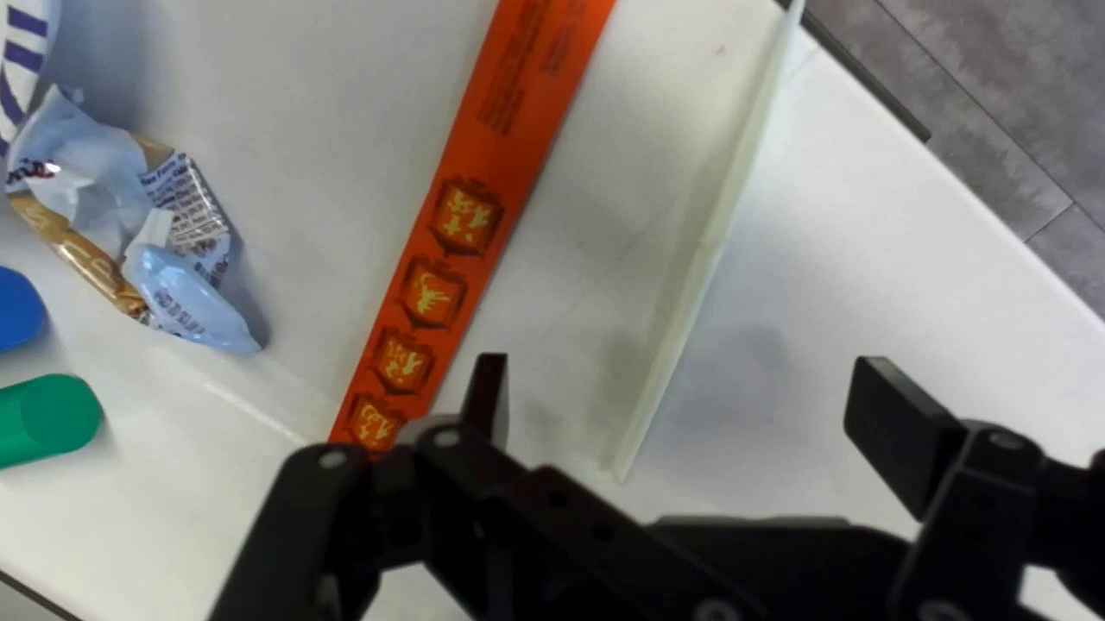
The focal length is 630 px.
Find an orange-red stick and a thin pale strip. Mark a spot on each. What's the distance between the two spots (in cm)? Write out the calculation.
Orange-red stick: at (474, 216), depth ≈ 18.6 cm
Thin pale strip: at (707, 260), depth ≈ 18.5 cm
Difference in the image plane ≈ 6.9 cm
Depth difference = 18.6 - 18.5 = 0.1 cm
Total distance = sqrt(difference in the image plane^2 + depth difference^2) = sqrt(6.9^2 + 0.1^2) = 6.9 cm
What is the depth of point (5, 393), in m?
0.221
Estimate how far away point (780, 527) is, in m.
0.096
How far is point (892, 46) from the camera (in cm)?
92.6
